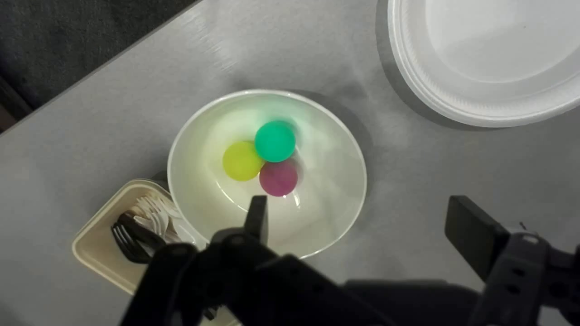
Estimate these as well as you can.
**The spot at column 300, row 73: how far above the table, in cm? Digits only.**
0.0

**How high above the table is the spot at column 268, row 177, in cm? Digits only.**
3.4

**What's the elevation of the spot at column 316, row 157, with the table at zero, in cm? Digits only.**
1.6

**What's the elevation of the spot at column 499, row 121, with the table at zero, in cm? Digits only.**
2.7

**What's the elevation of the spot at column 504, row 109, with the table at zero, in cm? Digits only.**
2.2

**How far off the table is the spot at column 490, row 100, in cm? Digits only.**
1.7

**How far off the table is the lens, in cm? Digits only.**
32.4

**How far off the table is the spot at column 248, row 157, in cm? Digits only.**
2.9

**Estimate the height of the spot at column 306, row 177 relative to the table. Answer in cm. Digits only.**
1.5

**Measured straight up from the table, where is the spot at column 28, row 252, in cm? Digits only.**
0.0

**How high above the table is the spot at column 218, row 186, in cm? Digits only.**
2.3

